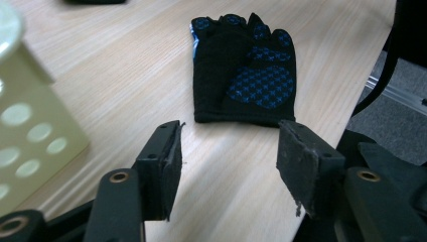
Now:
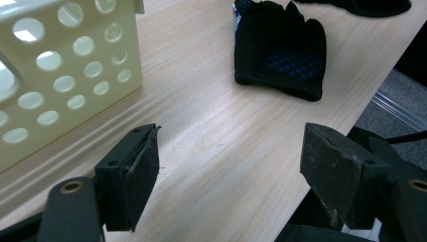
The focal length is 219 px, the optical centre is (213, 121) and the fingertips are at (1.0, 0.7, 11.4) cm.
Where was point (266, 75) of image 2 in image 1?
[229, 110]
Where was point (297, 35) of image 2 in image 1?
[263, 52]
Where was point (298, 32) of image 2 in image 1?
[263, 48]
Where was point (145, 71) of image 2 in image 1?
[93, 124]
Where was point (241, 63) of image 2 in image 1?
[199, 100]
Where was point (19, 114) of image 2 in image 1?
out of view
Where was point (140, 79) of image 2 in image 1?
[86, 136]
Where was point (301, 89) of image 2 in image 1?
[270, 121]
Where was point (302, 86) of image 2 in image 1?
[271, 117]
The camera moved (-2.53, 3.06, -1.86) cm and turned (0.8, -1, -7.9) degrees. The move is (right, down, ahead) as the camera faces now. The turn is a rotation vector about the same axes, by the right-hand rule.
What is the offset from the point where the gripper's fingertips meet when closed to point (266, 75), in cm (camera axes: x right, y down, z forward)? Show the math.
Same point in image 1: (229, 110)
Lens distortion: small
Corrected for the turn = (229, 110) rotated by (-0.8, 1, 7.9) degrees = (234, 116)
Parallax in y = 116 - 75 = 41 px
Pixels from centre = 116 - 121 = -5 px
Depth = (focal length * move down - pixels from centre * move ahead) / parallax = (219 * 3.06 - (-5) * (-1.86)) / 41 = (670.14 - 9.3) / 41 = 660.84 / 41 = 16.1 cm
Right of the camera = (x - centre x) * depth / focal length = (266 - 213) * 16.1 / 219 = 3.9 cm
Down from the camera = (y - centre y) * depth / focal length = (75 - 121) * 16.1 / 219 = -3.4 cm
Offset = (right, down, depth) - fingertips = (3.9, -3.4, 16.1) - (1.0, 0.7, 11.4) = (2.9, -4.1, 4.7) cm
Is that point where the fingertips would close? no
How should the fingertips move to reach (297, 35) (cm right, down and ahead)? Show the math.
Same point in image 1: (263, 52)
Lens distortion: small
Corrected for the turn = (263, 52) rotated by (-0.8, 1, 7.9) degrees = (276, 63)
Parallax in y = 63 - 35 = 28 px
Pixels from centre = 63 - 121 = -58 px
Depth = (focal length * move down - pixels from centre * move ahead) / parallax = (219 * 3.06 - (-58) * (-1.86)) / 28 = (670.14 - 107.88) / 28 = 562.26 / 28 = 20.1 cm
Right of the camera = (x - centre x) * depth / focal length = (297 - 213) * 20.1 / 219 = 7.7 cm
Down from the camera = (y - centre y) * depth / focal length = (35 - 121) * 20.1 / 219 = -7.9 cm
Offset = (right, down, depth) - fingertips = (7.7, -7.9, 20.1) - (1.0, 0.7, 11.4) = (6.7, -8.6, 8.7) cm
Is that point where the fingertips would close? no
